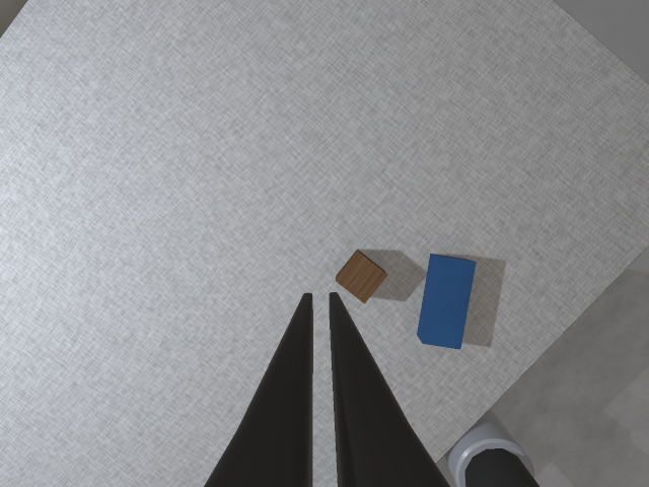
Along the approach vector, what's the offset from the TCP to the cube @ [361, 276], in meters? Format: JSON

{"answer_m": 0.251}

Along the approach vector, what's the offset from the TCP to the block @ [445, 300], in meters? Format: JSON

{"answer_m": 0.242}

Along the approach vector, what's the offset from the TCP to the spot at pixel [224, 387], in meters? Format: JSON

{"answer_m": 0.240}

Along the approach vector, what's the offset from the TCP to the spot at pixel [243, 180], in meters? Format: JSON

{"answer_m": 0.341}

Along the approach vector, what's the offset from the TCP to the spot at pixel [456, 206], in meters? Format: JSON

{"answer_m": 0.311}

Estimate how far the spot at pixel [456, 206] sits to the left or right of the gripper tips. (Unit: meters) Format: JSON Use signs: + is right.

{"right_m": 0.162}

